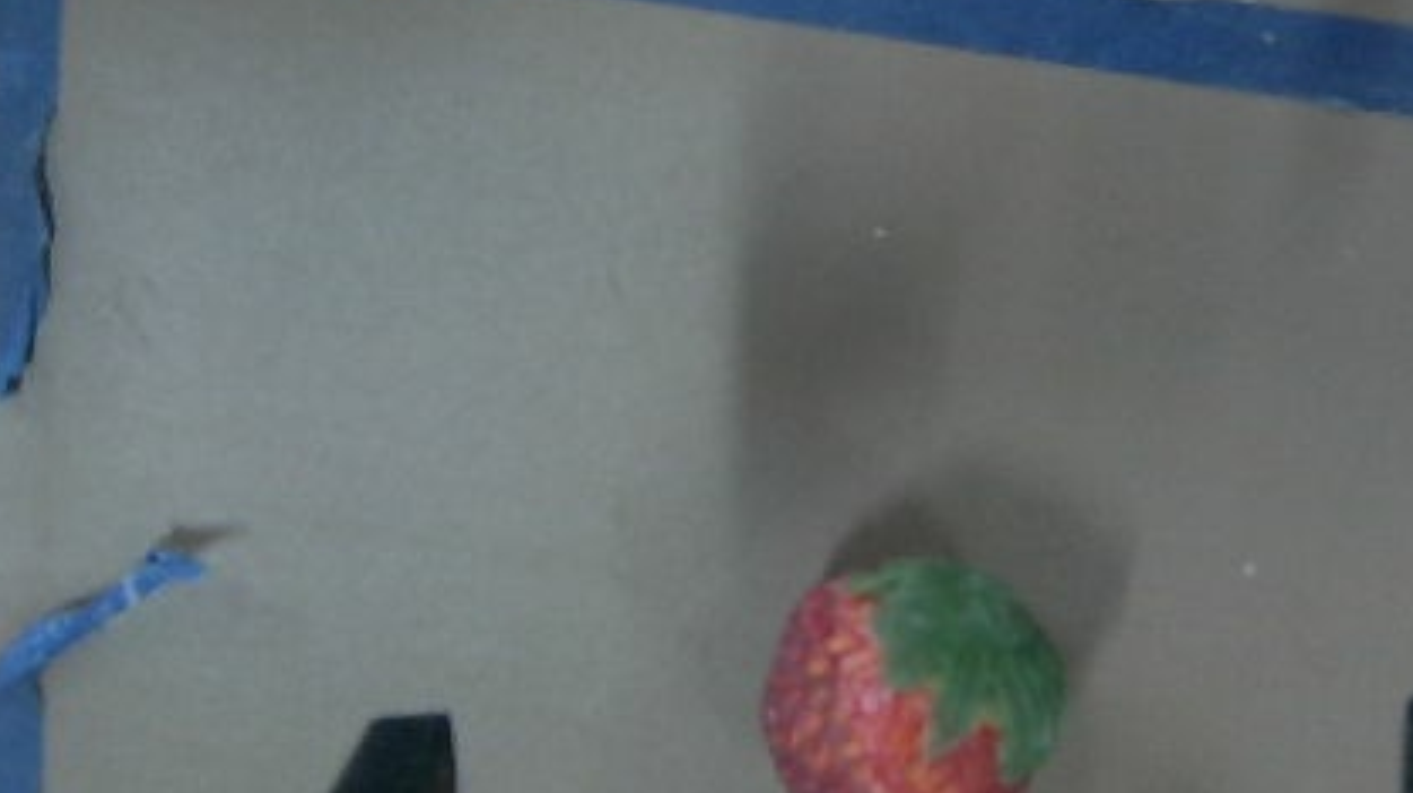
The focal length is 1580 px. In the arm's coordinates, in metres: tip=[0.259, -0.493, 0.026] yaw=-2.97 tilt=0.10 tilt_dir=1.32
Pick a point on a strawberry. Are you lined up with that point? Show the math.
Strawberry: at (913, 689)
Spot straight below the gripper: (920, 719)
Gap right in the image ≈ 0.000 m
Gap up in the image ≈ 0.003 m
Image right, in the arm's axes = (cos(yaw), sin(yaw)) = (cos(-2.97), sin(-2.97)) = (-0.985, -0.171)
Image up, in the arm's axes = (-sin(yaw), cos(yaw)) = (0.171, -0.985)
Move = gap right × image right + gap up × image up = 0.000 × (-0.985, -0.171) + 0.003 × (0.171, -0.985) = (0.001, -0.003) m
Goal = tip + move = (0.259, -0.493) + (0.001, -0.003) = (0.260, -0.496) m
Length of the move = √(0.001² + (-0.003)²) = 0.003 m
Lined up (within 0.02 m)? 0.003 < 0.02, so yes
